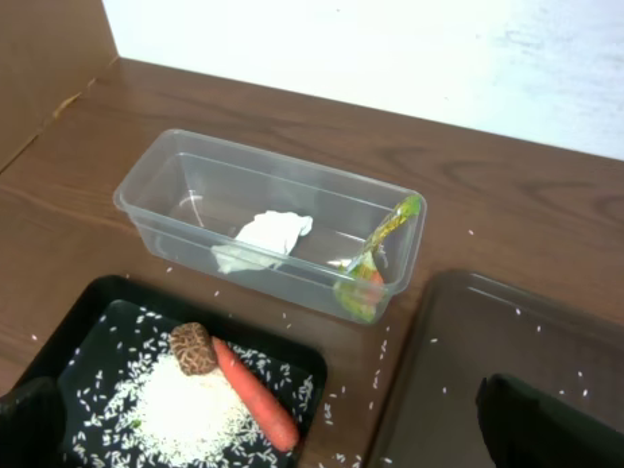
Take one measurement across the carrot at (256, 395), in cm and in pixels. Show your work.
Real size ≈ 12.9 cm
Edges: (218, 339), (292, 447)
Size in pixels = √((292 - 218)² + (447 - 339)²) = 131 px
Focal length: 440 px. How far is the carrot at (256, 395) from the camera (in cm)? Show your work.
Depth = focal length · real size / size in pixels = 440 · 12.9 / 131 = 43.3 cm
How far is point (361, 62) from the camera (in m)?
0.654
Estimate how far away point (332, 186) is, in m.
0.506
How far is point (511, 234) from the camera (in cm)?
55.3
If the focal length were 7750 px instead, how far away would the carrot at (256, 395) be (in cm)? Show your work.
Depth = focal length · real size / size in pixels = 7750 · 12.9 / 131 = 763.2 cm
